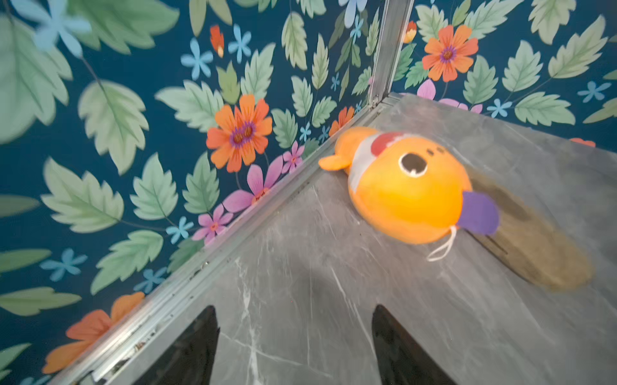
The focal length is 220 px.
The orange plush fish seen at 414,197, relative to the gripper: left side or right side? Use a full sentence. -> To grasp the orange plush fish seen at 414,197, the jaws have to slide right.
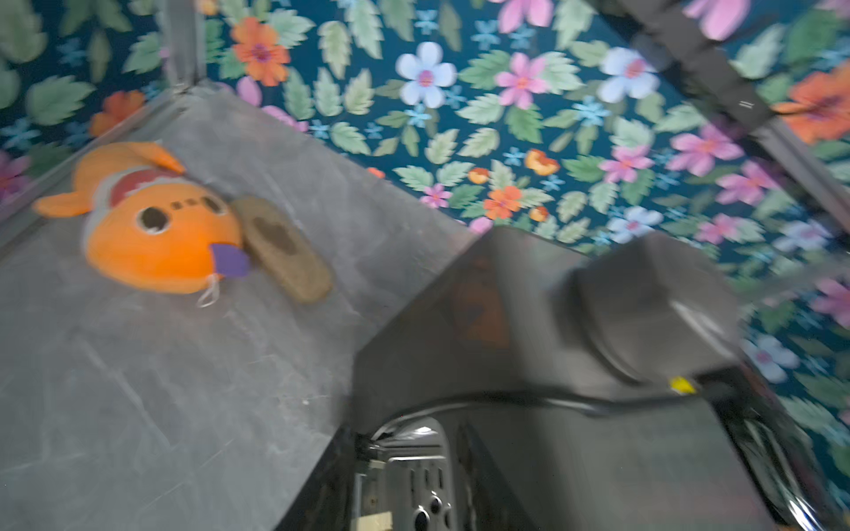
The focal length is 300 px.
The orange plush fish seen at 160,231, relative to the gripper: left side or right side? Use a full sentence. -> To grasp the orange plush fish seen at 160,231, the jaws have to slide left.
